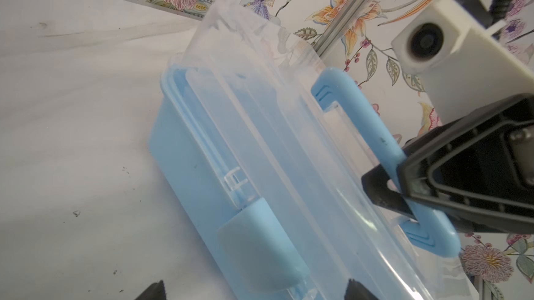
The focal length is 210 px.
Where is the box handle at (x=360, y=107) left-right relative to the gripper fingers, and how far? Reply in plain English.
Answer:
That's 2.2 inches to the right.
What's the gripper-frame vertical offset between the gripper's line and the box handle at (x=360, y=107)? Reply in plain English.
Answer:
Just 2.8 inches up.
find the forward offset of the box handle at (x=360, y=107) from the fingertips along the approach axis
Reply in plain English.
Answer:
1.9 inches ahead.
